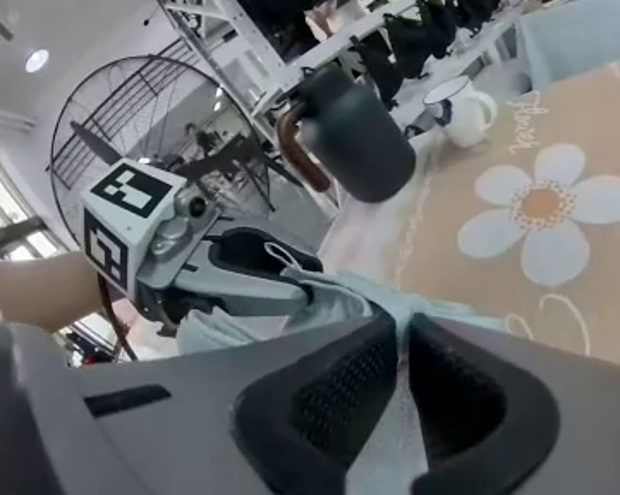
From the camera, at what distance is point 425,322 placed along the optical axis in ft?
0.321

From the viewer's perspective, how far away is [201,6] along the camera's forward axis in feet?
2.315

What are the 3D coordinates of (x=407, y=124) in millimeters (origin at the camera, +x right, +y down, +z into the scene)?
(347, -457, 841)

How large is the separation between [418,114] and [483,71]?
1642 mm

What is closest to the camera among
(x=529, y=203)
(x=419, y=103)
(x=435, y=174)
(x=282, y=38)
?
(x=529, y=203)

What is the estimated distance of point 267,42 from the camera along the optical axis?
622 millimetres

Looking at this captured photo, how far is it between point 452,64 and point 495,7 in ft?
2.020

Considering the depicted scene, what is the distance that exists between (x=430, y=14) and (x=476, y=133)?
0.863 meters

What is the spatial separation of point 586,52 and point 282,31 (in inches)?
56.22

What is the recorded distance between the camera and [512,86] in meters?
1.139

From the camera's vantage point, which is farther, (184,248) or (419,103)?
(419,103)

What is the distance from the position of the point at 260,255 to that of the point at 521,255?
243mm

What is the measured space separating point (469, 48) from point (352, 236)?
1170 millimetres

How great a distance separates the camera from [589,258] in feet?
0.413

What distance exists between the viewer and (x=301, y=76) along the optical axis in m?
0.680

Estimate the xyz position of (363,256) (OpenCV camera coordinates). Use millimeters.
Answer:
(71, 14, 356)

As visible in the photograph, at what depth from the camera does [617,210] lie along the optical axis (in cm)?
11.4

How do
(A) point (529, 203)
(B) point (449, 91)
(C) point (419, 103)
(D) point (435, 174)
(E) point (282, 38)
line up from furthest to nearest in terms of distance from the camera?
(C) point (419, 103), (E) point (282, 38), (D) point (435, 174), (B) point (449, 91), (A) point (529, 203)

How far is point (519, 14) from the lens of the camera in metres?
0.689

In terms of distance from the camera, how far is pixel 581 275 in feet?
0.420

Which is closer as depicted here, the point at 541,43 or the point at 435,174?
the point at 435,174

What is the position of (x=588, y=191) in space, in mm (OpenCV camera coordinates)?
(250, -38, 143)

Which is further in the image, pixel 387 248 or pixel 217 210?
pixel 387 248
